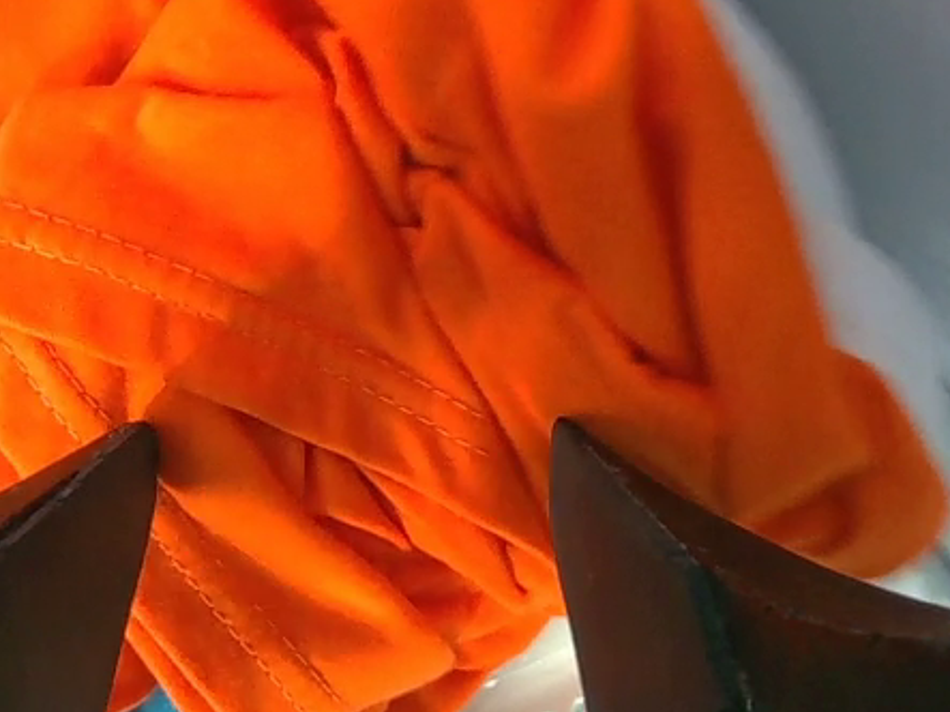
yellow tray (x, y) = Not found
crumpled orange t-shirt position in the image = 316,196
